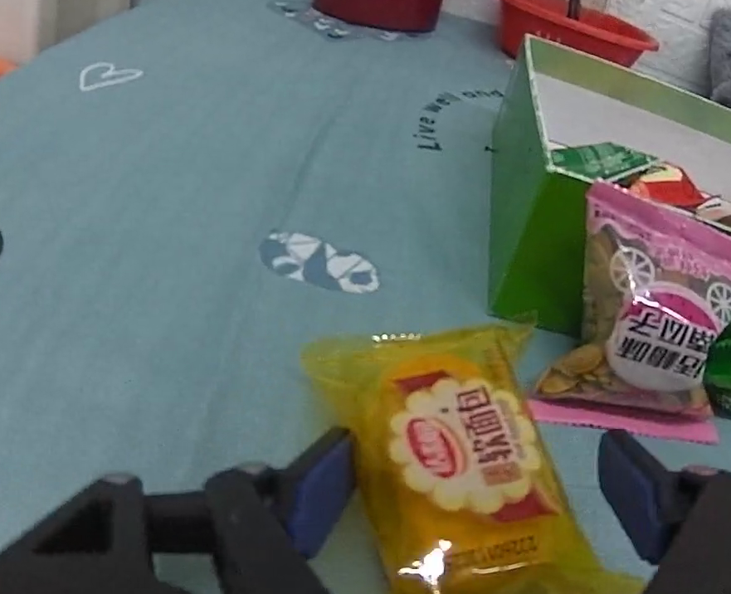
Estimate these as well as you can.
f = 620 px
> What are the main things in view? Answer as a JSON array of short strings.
["robot gripper", "bread packet", "seed bag", "open box", "tablecloth", "pot", "basin"]
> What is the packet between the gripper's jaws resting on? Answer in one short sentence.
The packet is resting on the cloth-covered table.
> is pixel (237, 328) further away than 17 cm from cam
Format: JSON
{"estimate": true}
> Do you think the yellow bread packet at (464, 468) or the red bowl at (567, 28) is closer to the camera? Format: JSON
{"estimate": "yellow bread packet"}
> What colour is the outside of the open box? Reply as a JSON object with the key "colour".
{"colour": "green"}
